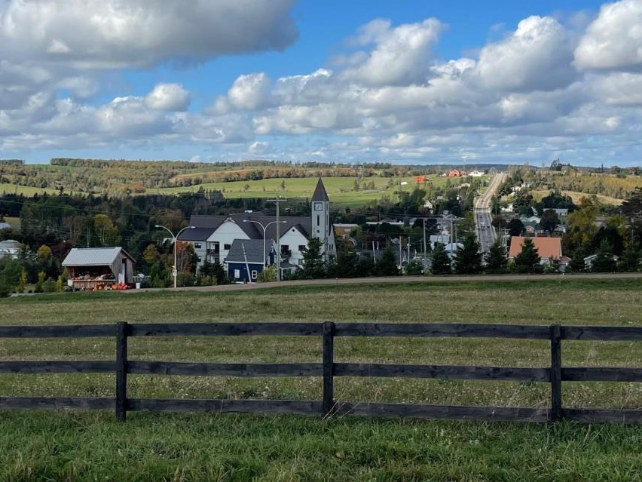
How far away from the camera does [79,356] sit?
1683cm

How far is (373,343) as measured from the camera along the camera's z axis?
1961 centimetres

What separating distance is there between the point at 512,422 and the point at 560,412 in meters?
0.54

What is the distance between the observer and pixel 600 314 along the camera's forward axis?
27060 mm

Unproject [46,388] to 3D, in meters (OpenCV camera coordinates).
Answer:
(-4.29, 2.29, 12.54)

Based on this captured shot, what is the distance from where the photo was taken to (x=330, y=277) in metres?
59.4

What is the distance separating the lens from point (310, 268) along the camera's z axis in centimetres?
6771

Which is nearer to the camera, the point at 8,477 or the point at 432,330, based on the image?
the point at 8,477

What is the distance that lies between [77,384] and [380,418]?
570 cm

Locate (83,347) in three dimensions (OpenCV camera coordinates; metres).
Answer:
(-5.76, 2.57, 19.42)

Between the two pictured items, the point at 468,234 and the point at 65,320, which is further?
the point at 468,234

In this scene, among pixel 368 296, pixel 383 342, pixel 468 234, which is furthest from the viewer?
pixel 468 234

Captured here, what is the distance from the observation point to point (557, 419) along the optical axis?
377 inches

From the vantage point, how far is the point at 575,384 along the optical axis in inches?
498

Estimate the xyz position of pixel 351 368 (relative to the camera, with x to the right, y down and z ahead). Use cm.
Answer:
(34, 147, 963)

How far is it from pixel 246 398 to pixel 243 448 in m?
1.81

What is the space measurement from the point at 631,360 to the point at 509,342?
209 inches

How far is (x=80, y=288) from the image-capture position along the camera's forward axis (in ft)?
251

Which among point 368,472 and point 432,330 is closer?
point 368,472

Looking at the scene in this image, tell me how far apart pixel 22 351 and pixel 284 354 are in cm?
619

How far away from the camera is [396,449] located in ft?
26.5

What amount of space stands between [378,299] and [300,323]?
2362 cm

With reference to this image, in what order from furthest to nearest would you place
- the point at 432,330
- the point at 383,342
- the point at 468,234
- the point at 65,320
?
1. the point at 468,234
2. the point at 65,320
3. the point at 383,342
4. the point at 432,330
